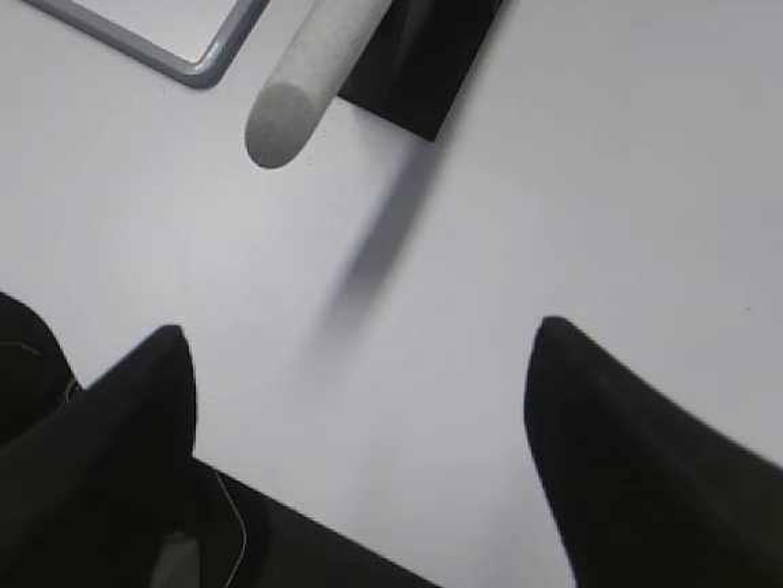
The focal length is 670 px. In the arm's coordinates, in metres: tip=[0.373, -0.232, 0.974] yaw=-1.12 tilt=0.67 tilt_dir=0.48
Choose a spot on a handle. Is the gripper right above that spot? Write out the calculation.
Handle: at (347, 15)
Where the gripper would land: (368, 392)
Gap right in the image ≈ -0.004 m
Gap up in the image ≈ 0.099 m
Image right, in the arm's axes = (cos(yaw), sin(yaw)) = (cos(-1.12), sin(-1.12)) = (0.436, -0.900)
Image up, in the arm's axes = (-sin(yaw), cos(yaw)) = (0.900, 0.436)
Move = gap right × image right + gap up × image up = -0.004 × (0.436, -0.900) + 0.099 × (0.900, 0.436) = (0.087, 0.047) m
Target = tip + move = (0.373, -0.232) + (0.087, 0.047) = (0.460, -0.185) m
Distance to move = √(0.087² + 0.047²) = 0.099 m
Lined up (within 0.02 m)? 0.099 ≥ 0.02, so no
